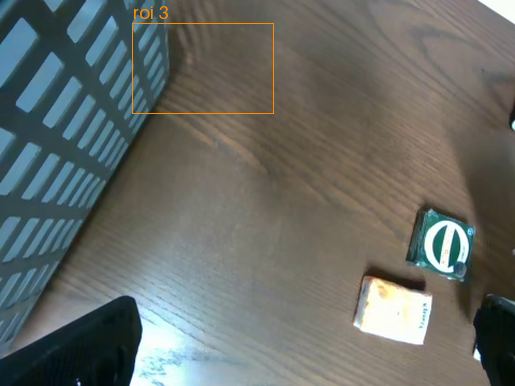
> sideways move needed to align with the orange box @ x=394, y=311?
0.090 metres right
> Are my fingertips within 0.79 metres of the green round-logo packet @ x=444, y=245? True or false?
True
